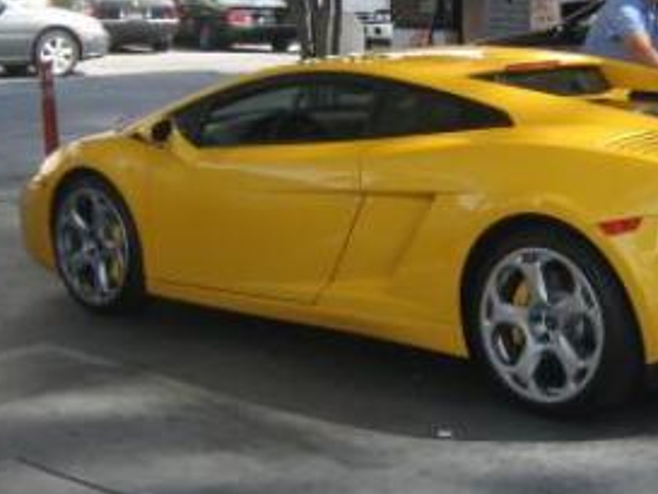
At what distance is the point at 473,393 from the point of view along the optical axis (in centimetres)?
649

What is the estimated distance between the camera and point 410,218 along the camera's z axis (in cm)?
642

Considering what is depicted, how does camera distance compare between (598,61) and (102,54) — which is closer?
(598,61)

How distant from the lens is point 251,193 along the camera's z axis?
7.04m

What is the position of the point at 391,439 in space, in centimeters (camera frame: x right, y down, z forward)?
(23, 71, 597)

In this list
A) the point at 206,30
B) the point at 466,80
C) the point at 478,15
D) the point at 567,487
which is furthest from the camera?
the point at 206,30

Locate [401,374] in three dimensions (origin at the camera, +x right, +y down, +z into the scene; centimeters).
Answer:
(31, 54, 682)

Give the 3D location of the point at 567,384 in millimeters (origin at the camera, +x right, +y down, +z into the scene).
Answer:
(890, 512, 6000)

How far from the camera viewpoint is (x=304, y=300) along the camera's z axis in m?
6.82

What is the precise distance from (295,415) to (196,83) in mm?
15375

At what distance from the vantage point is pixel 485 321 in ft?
20.3

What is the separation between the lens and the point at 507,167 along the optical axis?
6.07 m

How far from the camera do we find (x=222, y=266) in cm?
720

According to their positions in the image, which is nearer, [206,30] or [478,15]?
[478,15]

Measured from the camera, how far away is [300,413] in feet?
20.7

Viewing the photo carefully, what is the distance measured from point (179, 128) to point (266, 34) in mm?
21924

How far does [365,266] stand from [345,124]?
68cm

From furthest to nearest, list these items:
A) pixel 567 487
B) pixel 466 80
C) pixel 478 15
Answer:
1. pixel 478 15
2. pixel 466 80
3. pixel 567 487

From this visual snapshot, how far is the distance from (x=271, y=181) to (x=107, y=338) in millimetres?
1202

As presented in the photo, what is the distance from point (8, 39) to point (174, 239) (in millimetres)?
15425

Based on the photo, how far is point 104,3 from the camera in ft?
91.8

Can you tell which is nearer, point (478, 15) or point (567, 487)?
point (567, 487)

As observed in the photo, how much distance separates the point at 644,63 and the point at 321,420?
345 centimetres
